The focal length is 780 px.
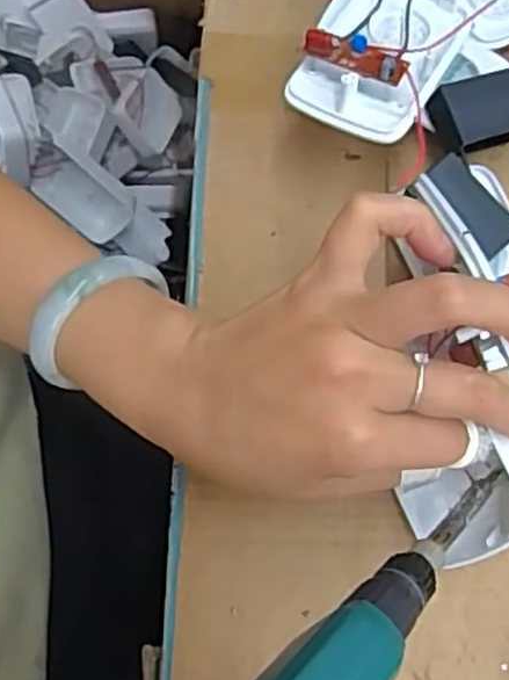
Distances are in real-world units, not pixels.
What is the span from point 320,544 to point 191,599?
59mm

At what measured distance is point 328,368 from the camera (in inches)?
9.74

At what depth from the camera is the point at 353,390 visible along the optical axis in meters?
0.25

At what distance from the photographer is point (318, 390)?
248 mm

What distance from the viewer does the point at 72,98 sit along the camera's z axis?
781 mm

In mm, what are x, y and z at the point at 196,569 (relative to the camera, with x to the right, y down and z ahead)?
(-24, 99, 327)

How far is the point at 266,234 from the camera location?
379mm

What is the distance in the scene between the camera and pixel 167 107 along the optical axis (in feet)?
2.79

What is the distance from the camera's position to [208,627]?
1.035 ft

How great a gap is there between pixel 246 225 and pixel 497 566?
0.644ft

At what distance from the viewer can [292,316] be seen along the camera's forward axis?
267 mm

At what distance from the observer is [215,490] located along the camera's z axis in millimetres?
338

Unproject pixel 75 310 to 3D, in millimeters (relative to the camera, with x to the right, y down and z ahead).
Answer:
(-66, -9, 307)

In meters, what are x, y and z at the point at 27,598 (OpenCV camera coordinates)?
(-0.110, 0.128, 0.384)

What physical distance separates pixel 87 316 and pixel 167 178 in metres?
0.54

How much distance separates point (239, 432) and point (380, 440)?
0.166 ft
